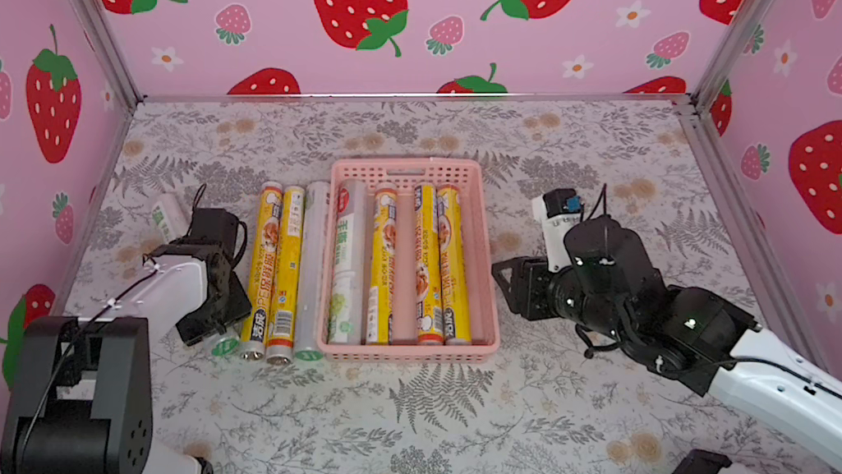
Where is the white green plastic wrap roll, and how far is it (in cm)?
(351, 235), 98.1 cm
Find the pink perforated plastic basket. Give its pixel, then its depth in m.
(471, 173), 1.031 m
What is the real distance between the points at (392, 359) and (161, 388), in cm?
33.7
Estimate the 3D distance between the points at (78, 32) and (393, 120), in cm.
60.4
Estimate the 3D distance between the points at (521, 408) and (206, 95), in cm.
85.5
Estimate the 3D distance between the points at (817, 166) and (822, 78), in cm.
13.7
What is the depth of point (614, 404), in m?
0.854
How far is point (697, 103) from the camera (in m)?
1.266
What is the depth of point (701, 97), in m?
1.255
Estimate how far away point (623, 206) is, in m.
1.077
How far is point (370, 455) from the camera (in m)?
0.815
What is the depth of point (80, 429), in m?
0.450
